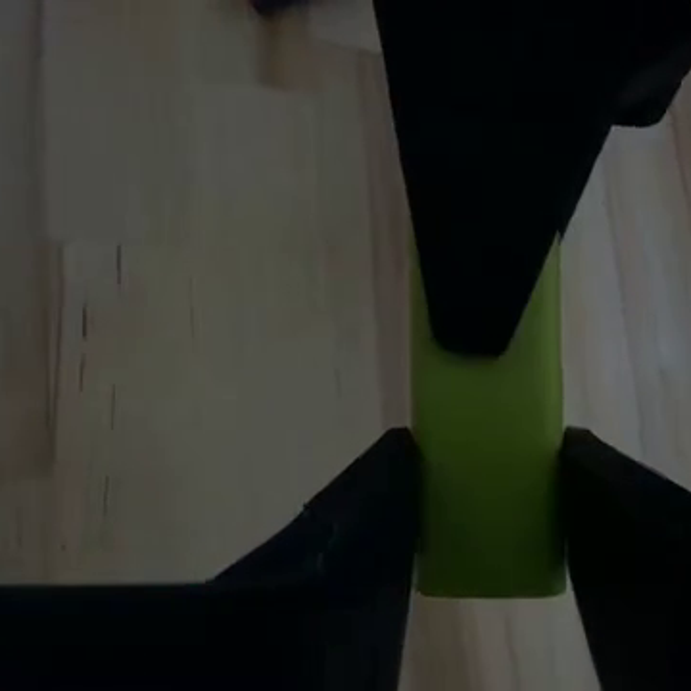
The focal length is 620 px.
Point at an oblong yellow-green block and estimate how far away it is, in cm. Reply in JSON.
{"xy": [486, 402], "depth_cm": 9.8}
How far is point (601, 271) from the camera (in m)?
0.316
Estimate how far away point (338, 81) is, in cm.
25.4
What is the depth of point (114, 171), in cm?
20.5
